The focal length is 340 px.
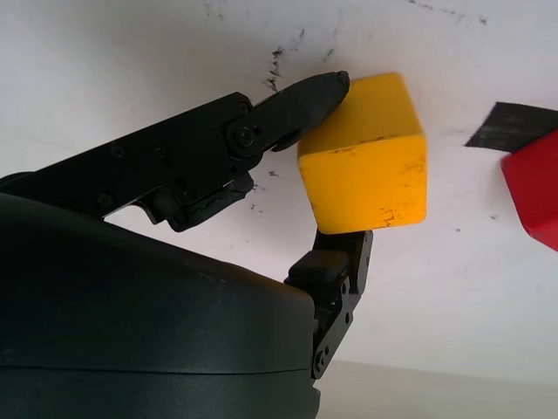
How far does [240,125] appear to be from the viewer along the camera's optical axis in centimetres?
9.1

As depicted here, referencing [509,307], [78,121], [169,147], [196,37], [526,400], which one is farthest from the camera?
[526,400]

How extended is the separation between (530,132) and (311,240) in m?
0.160

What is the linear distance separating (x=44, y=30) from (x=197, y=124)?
0.392 ft

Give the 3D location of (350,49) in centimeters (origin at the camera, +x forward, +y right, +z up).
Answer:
(14.3, 2.7, 6.7)

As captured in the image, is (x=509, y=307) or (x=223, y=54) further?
(x=509, y=307)

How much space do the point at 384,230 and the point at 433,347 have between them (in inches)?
14.37

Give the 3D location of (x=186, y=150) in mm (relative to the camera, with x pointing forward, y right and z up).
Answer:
(84, -25, 15)

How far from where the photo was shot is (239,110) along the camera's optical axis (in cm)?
9.3

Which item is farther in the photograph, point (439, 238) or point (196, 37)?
point (439, 238)

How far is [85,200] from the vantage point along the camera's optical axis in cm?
7.2

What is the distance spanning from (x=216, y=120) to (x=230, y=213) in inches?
6.70

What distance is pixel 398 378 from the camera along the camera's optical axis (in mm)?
704

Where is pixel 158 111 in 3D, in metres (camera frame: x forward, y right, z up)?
(0.179, -0.067, 0.052)

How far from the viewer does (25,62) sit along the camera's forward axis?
0.163 metres

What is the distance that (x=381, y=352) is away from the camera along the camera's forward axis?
0.582m

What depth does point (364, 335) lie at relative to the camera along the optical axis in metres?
0.503

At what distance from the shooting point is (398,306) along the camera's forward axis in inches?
15.28

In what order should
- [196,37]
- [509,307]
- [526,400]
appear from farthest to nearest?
[526,400] → [509,307] → [196,37]

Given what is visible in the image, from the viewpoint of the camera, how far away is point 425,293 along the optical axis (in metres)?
0.351

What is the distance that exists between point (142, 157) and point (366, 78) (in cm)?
11.1

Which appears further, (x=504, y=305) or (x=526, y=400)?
(x=526, y=400)

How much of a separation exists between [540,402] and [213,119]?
99.5 centimetres
